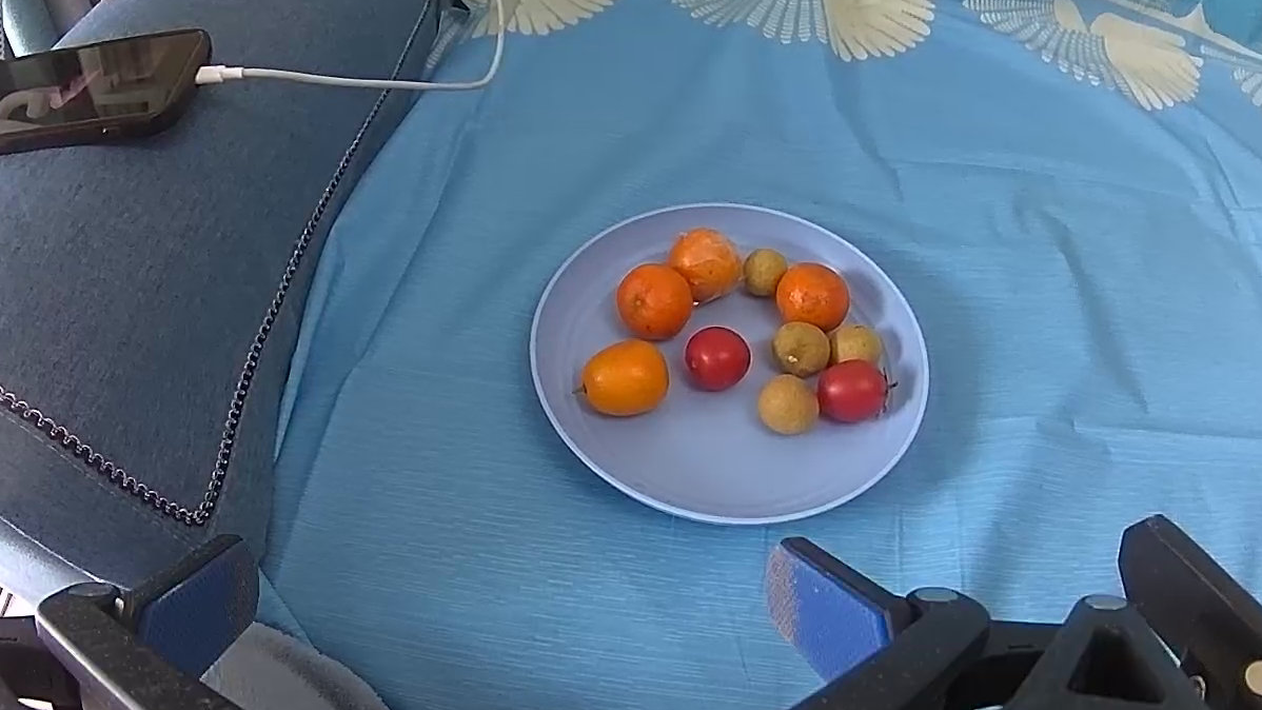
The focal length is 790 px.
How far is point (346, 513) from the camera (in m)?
0.365
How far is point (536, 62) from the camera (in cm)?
58.3
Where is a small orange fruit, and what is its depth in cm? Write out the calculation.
Position in the image: (653, 299)
Edge pixels: (616, 301), (692, 301)
Size in pixels = 692 − 616 = 76 px
Real size ≈ 3.8 cm
Depth = focal length × real size ÷ size in pixels = 790 × 3.8 ÷ 76 = 39.5 cm
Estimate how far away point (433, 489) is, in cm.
36.8
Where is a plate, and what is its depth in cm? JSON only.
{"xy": [699, 460], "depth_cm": 35.7}
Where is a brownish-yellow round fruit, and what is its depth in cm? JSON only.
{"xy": [788, 408], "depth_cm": 34.9}
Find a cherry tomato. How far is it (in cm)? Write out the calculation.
Position in the image: (717, 356)
Edge pixels: (685, 359), (750, 359)
Size in pixels = 750 − 685 = 65 px
Real size ≈ 3.2 cm
Depth = focal length × real size ÷ size in pixels = 790 × 3.2 ÷ 65 = 38.9 cm
